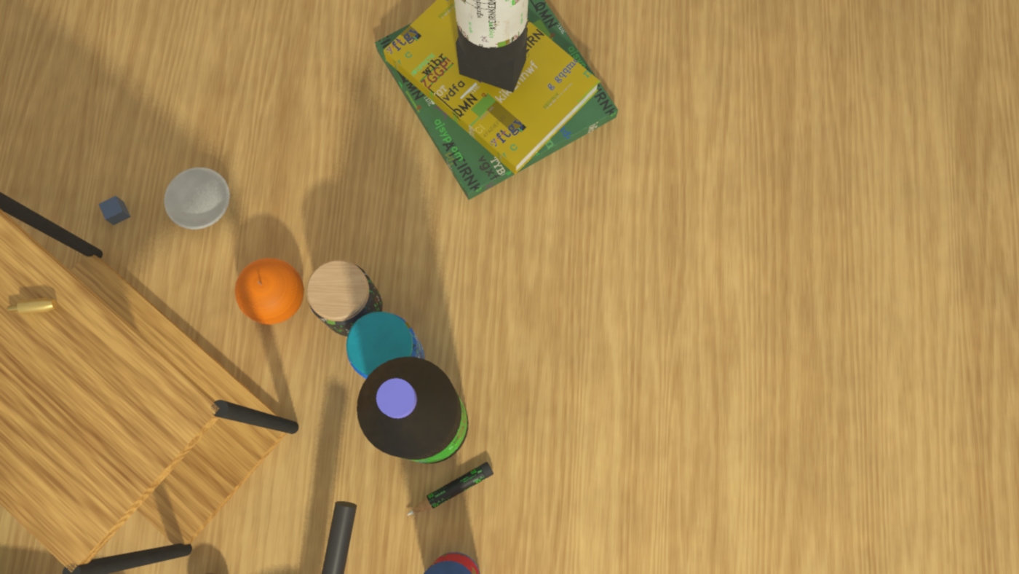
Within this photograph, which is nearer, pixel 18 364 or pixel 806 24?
pixel 18 364

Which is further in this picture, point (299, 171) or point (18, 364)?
point (299, 171)

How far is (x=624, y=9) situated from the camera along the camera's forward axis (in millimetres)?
1087

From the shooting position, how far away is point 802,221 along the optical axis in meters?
1.024

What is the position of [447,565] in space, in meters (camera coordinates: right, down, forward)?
(-0.059, 0.265, 0.807)

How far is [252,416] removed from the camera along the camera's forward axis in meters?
0.791

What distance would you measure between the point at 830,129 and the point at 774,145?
0.244 feet

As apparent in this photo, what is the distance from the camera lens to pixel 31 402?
721 mm

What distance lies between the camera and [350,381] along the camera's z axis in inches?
38.50

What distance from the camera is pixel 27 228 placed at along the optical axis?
3.339 ft

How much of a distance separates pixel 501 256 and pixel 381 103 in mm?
247

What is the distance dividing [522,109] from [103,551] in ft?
2.252

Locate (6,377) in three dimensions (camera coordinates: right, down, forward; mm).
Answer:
(-431, 78, 725)

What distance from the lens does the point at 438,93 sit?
1008mm

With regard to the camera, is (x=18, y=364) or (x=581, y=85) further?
(x=581, y=85)

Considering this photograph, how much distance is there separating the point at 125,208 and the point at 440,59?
0.419 m

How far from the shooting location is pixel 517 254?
3.323ft
